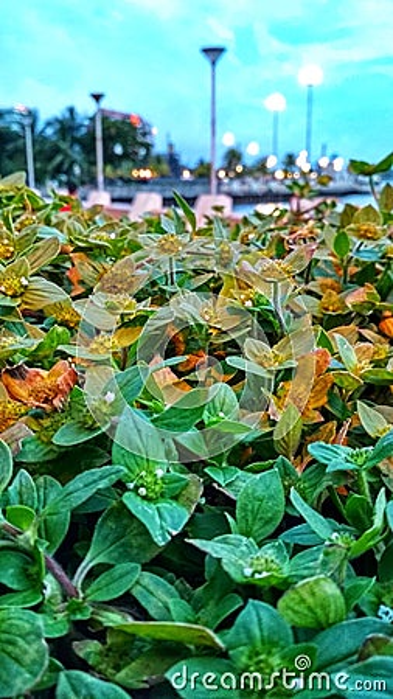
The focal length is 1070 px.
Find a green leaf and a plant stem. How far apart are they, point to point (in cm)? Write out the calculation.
Green leaf: pixel (173, 632), depth ≈ 51.7 cm
Plant stem: pixel (278, 305), depth ≈ 76.8 cm
Offset across the image ≈ 18.2 cm
Depth offset = 76.8 − 51.7 = 25.1 cm
Total distance = √(offset across the image² + depth offset²) = √(18.2² + 25.1²) = 31.0 cm
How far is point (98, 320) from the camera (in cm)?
74.3
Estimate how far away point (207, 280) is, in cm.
87.8
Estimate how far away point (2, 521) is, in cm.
56.2
